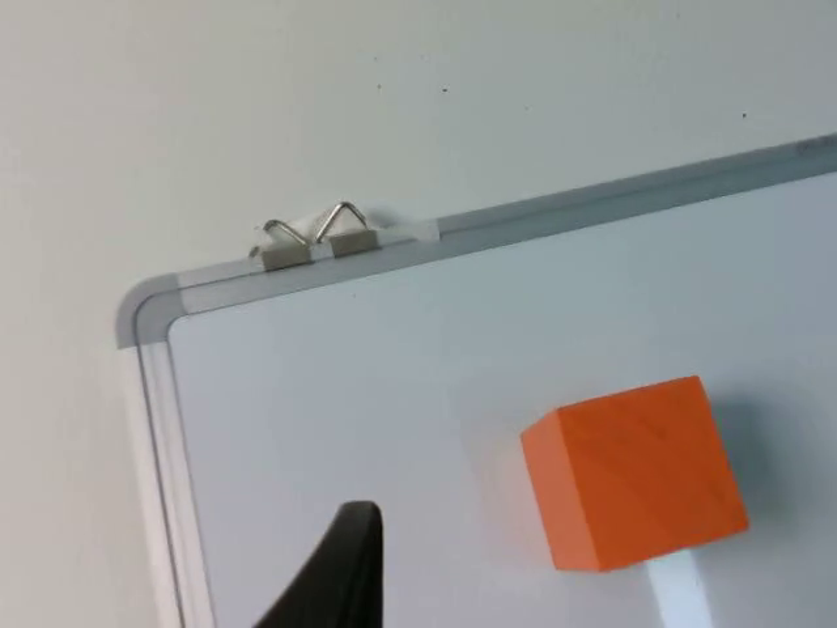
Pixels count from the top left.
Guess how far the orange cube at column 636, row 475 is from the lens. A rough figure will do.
25 centimetres, roughly.
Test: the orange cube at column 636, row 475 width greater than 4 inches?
No.
